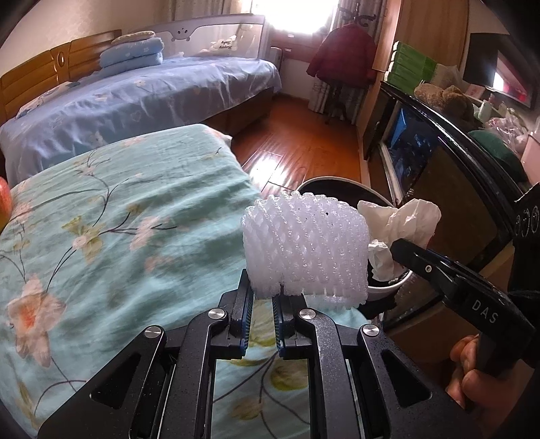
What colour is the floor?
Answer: The floor is reddish-brown.
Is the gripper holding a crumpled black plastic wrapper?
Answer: No, the crumpled plastic it is holding is clear and whitish.
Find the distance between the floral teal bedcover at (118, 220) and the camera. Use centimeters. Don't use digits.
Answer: Nineteen centimetres.
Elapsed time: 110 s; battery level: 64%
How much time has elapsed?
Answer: The elapsed time is 110 s.
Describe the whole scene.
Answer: This is a bedroom with a flower-patterned cover spread in the foreground and another bed against the far side. Black gripper jaws hold a crumpled piece of plastic above a round bin, and a hand is visible at the lower right. A dark shelf or stand with various items on it is on the right.
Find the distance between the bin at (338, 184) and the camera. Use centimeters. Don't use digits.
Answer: Thirty-three centimetres.
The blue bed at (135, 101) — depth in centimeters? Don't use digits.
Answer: Forty-five centimetres.
